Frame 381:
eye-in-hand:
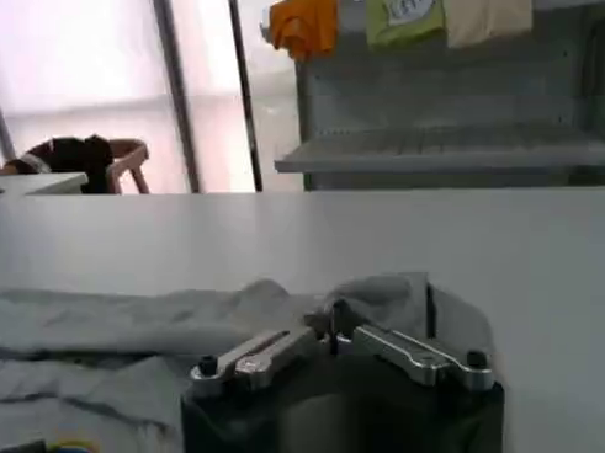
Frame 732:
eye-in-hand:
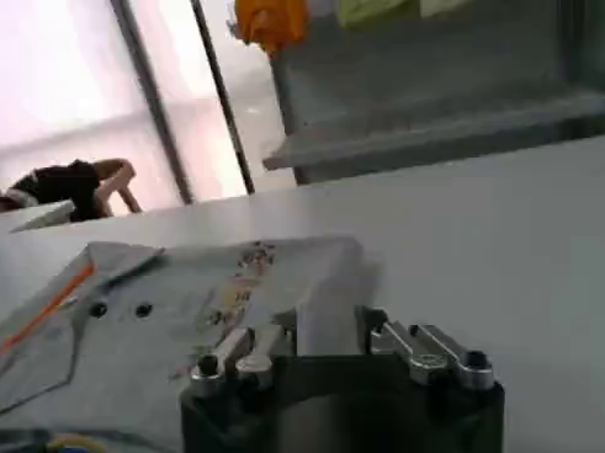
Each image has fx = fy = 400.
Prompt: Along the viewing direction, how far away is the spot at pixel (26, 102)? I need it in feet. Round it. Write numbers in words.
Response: seven feet

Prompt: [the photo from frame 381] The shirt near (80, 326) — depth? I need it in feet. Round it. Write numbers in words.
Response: one foot

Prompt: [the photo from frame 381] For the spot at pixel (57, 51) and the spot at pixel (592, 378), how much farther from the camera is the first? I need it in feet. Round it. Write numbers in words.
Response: six feet

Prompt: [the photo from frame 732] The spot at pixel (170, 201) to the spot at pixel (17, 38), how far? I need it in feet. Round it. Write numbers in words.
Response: three feet

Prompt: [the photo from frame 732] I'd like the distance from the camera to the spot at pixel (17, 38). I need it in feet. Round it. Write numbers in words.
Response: six feet

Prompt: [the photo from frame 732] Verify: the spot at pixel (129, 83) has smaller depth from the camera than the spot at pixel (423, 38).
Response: nope

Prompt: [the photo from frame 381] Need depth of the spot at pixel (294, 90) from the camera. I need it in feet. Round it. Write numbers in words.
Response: five feet

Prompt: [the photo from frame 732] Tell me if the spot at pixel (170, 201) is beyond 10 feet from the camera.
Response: nope

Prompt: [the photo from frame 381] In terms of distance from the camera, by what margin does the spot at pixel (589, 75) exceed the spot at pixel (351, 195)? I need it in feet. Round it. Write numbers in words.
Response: two feet

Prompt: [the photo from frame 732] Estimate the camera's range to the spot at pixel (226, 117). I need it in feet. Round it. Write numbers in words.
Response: three feet

